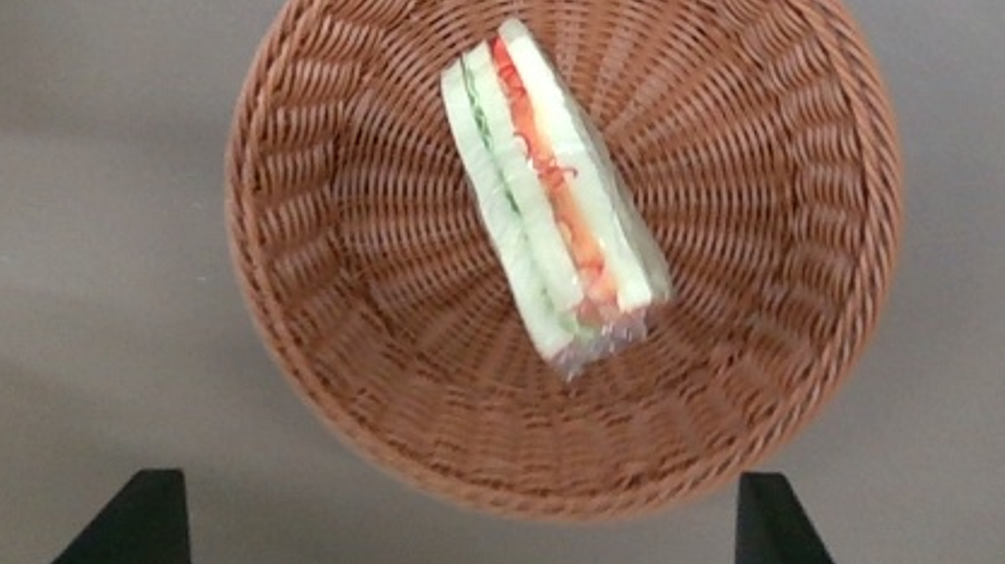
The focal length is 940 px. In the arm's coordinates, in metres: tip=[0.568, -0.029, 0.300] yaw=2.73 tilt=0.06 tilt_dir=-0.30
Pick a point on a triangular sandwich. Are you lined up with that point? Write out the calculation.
Triangular sandwich: pixel (555, 201)
Going straight down, the gripper lands at: (535, 239)
Error right in the picture: about 0.007 m
Error up in the picture: about 0.013 m
Picture right, in the arm's axes = (cos(yaw), sin(yaw)) = (cos(2.73), sin(2.73)) = (-0.916, 0.400)
Picture up, in the arm's axes = (-sin(yaw), cos(yaw)) = (-0.400, -0.916)
Move = error right * picture right + error up * picture up = 0.007 * (-0.916, 0.400) + 0.013 * (-0.400, -0.916) = (-0.012, -0.009) m
Target = tip + move = (0.568, -0.029) + (-0.012, -0.009) = (0.556, -0.038) m
Length of the move = sqrt((-0.012)^2 + (-0.009)^2) = 0.015 m
Lined up (within 0.02 m)? 0.015 < 0.02, so yes
